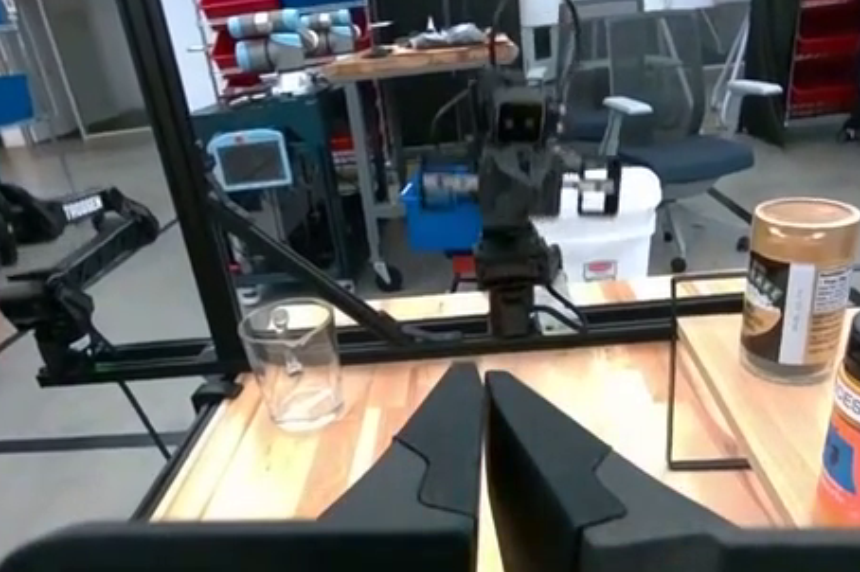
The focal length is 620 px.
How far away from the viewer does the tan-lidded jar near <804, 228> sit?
It's 36.6 cm away.
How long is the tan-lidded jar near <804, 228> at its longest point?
It's about 12.1 cm long.
